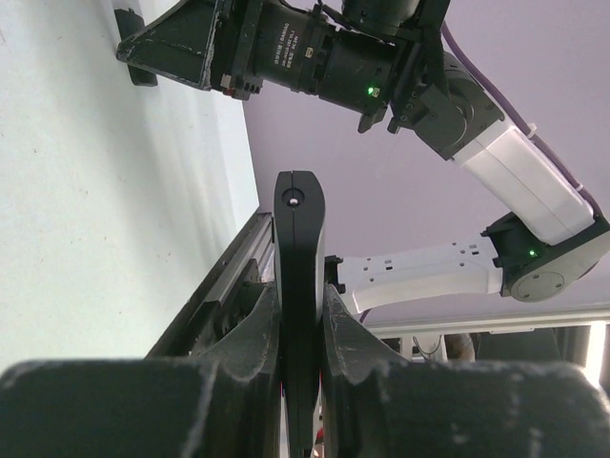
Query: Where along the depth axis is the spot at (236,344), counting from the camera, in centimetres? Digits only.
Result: 8.7
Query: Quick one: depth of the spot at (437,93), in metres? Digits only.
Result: 0.273
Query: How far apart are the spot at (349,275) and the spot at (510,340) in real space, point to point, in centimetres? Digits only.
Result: 70.2
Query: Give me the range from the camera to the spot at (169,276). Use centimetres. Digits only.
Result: 34.1
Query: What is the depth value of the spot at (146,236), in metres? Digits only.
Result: 0.309
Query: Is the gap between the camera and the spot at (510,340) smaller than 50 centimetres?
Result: no
